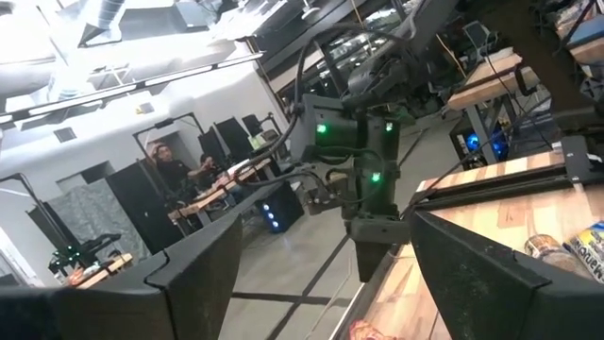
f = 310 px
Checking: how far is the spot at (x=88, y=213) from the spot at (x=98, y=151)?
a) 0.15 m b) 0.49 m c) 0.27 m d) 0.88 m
d
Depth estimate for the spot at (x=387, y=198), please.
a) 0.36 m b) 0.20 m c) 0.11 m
a
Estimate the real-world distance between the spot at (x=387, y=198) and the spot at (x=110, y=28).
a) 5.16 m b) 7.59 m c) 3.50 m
c
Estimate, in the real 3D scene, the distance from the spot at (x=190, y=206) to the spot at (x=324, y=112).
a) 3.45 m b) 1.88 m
a
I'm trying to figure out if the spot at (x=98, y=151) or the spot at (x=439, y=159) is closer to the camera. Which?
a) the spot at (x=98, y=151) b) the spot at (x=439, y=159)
b
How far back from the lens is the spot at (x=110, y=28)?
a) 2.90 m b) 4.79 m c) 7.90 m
a
